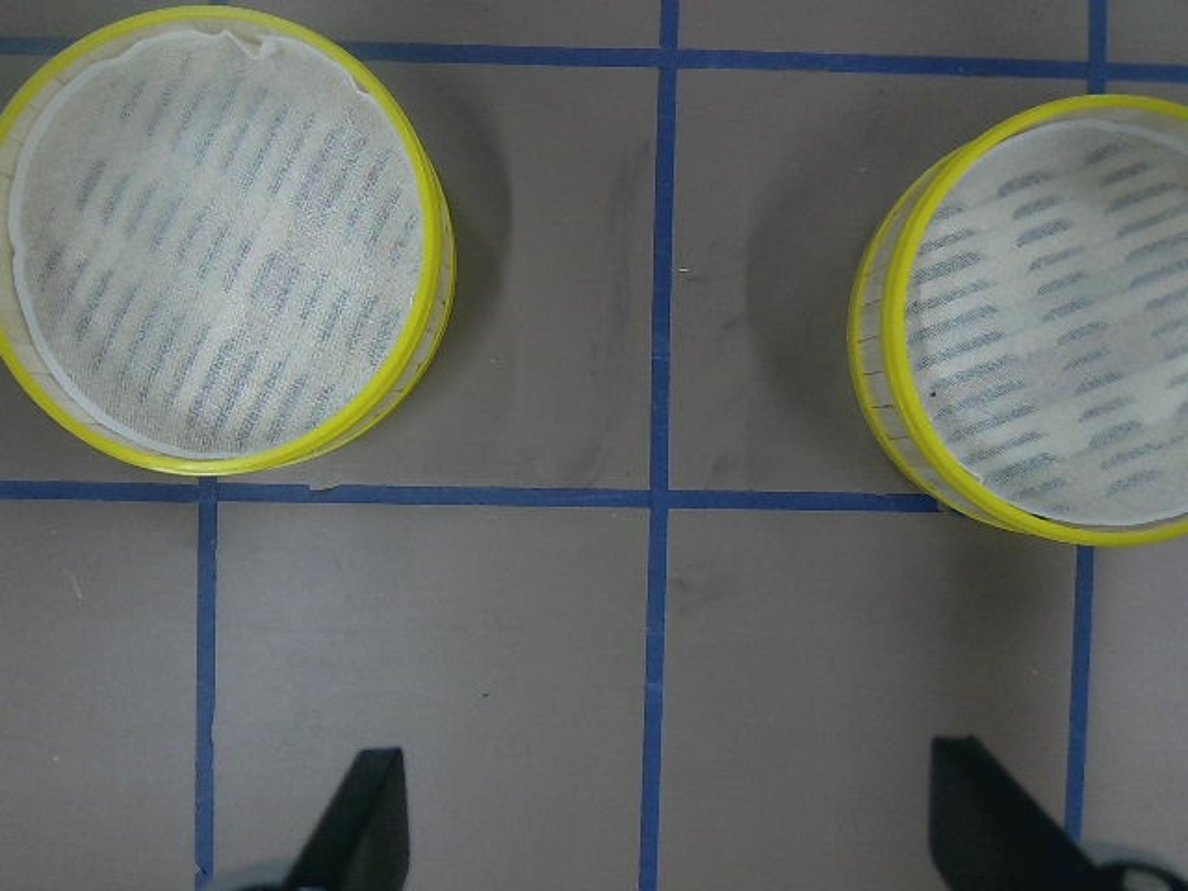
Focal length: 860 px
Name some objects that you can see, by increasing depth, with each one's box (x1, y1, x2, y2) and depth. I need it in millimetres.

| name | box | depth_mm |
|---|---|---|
| yellow round basket | [0, 6, 455, 475] | 417 |
| yellow round basket | [848, 95, 1188, 546] | 454 |

